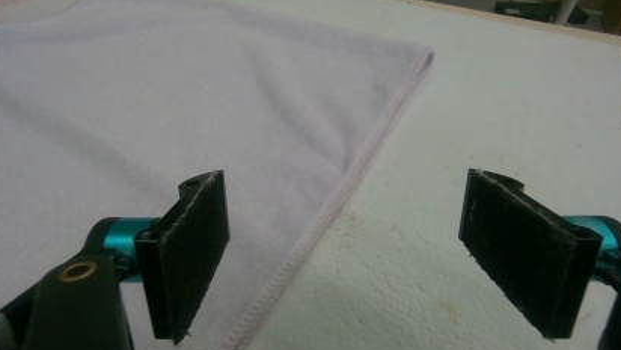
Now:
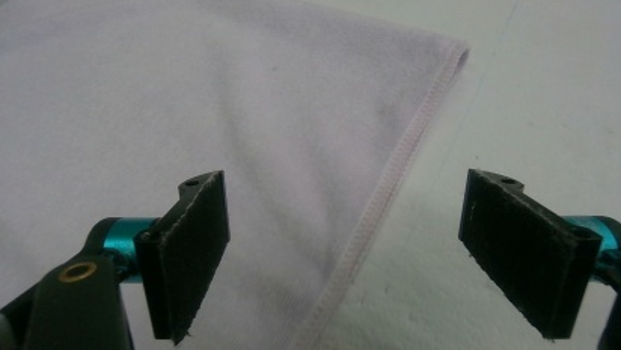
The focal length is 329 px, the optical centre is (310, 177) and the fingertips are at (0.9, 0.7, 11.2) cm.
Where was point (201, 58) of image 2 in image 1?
[237, 53]
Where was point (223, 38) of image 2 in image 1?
[254, 41]
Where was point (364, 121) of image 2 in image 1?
[365, 92]
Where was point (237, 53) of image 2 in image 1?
[266, 51]
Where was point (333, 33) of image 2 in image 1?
[338, 41]
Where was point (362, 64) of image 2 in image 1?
[360, 60]
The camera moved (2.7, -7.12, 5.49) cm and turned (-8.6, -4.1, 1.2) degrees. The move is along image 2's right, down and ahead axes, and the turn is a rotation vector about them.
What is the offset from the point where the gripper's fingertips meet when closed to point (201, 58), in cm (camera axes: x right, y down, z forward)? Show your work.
In image 1: (237, 53)
Lens distortion: small
With the camera's turn undone = (237, 53) rotated by (8.6, 4.1, -1.2) degrees = (254, -4)
Parallax in y = -4 - 58 = -62 px
Pixels from centre = -4 - 177 = -181 px
Depth = (focal length * move down - pixels from centre * move ahead) / parallax = (329 * (-7.12) - (-181) * 5.49) / (-62) = (-2342.48 - (-993.69)) / (-62) = -1348.79 / (-62) = 21.8 cm
Right of the camera = (x - centre x) * depth / focal length = (201 - 310) * 21.8 / 329 = -7.2 cm
Down from the camera = (y - centre y) * depth / focal length = (58 - 177) * 21.8 / 329 = -7.9 cm
Offset = (right, down, depth) - fingertips = (-7.2, -7.9, 21.8) - (0.9, 0.7, 11.2) = (-8.1, -8.6, 10.6) cm
Between the fingers? no
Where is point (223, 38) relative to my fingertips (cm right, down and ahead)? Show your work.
In image 1: (254, 41)
Lens distortion: small
With the camera's turn undone = (254, 41) rotated by (8.6, 4.1, -1.2) degrees = (271, -18)
Parallax in y = -18 - 38 = -56 px
Pixels from centre = -18 - 177 = -195 px
Depth = (focal length * move down - pixels from centre * move ahead) / parallax = (329 * (-7.12) - (-195) * 5.49) / (-56) = (-2342.48 - (-1070.55)) / (-56) = -1271.93 / (-56) = 22.7 cm
Right of the camera = (x - centre x) * depth / focal length = (223 - 310) * 22.7 / 329 = -6.0 cm
Down from the camera = (y - centre y) * depth / focal length = (38 - 177) * 22.7 / 329 = -9.6 cm
Offset = (right, down, depth) - fingertips = (-6.0, -9.6, 22.7) - (0.9, 0.7, 11.2) = (-6.9, -10.3, 11.5) cm
Between the fingers? no
